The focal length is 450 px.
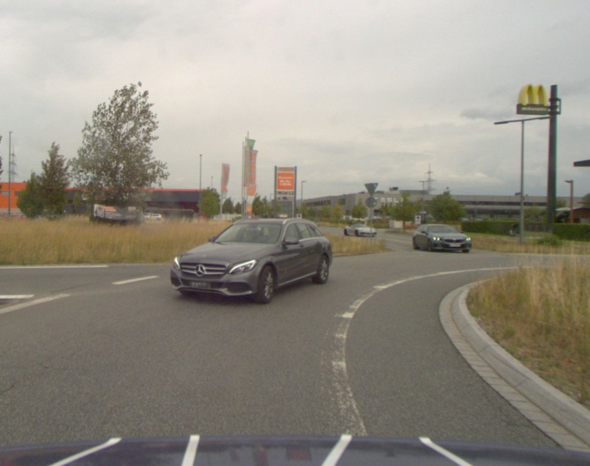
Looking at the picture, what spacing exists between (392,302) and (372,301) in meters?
0.36

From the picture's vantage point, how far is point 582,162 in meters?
66.7

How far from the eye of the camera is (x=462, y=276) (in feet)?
44.7

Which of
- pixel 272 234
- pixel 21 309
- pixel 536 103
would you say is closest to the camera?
pixel 21 309

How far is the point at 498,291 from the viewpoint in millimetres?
9739

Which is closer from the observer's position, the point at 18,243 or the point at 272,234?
the point at 272,234

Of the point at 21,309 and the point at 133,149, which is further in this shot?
the point at 133,149

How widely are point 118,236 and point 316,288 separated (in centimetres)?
1378

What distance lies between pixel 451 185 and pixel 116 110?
36.0 metres

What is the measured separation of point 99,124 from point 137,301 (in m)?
25.6

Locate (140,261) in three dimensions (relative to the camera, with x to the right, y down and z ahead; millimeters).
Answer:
(-5506, 993, 14968)

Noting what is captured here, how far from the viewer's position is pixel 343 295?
374 inches

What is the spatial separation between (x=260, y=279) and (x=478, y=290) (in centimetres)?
381

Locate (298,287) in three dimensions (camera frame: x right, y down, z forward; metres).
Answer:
(-0.07, 1.20, 10.24)

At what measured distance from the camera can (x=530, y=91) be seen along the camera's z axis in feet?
226

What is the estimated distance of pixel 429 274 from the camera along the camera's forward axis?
13.8 meters

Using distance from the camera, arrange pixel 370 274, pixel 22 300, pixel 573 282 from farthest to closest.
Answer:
pixel 370 274 > pixel 573 282 > pixel 22 300

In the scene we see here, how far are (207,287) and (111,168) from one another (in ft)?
79.5

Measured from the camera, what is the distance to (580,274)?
40.2 ft

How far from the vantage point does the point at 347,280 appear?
12042mm

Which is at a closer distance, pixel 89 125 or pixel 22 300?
pixel 22 300

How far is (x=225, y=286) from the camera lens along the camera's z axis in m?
7.84

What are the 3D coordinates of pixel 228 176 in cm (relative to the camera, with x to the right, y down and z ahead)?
(-1071, -859, 6694)
